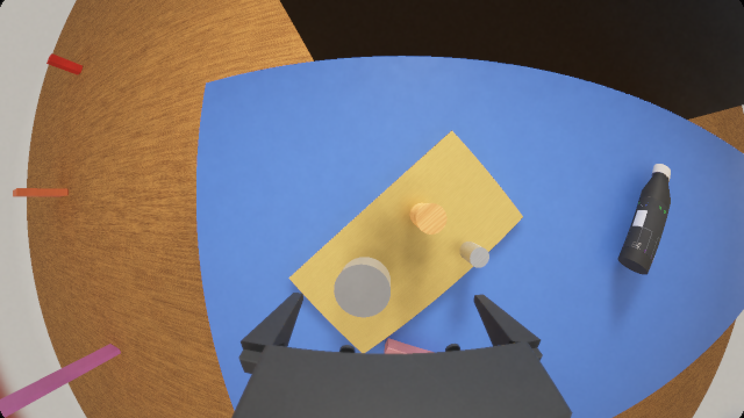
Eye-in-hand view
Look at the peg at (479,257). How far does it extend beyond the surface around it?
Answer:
3.4 cm
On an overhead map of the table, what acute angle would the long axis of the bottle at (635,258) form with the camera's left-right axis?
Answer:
60 degrees
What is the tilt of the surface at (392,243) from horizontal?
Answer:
0 degrees
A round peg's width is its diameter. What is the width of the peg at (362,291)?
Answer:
4.8 cm
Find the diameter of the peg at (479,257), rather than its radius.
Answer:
1.7 cm
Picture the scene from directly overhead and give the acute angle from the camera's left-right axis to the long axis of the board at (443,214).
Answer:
42 degrees
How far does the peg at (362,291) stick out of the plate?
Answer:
2.9 cm
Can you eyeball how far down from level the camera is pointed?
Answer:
86 degrees
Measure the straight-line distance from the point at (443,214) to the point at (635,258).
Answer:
26.0 cm
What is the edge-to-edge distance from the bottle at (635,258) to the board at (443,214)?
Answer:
15.9 cm
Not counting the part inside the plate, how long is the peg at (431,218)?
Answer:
5.8 cm
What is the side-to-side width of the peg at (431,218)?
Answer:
2.2 cm
